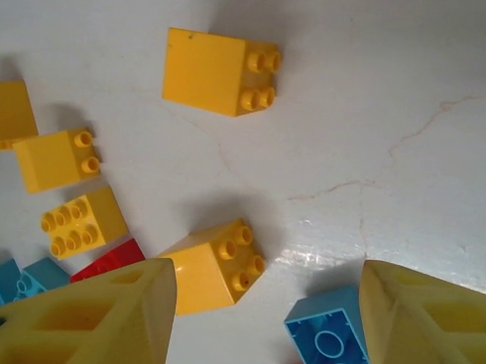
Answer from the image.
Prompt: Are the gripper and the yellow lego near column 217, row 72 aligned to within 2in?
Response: yes

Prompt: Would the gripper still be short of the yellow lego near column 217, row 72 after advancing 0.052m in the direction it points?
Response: yes

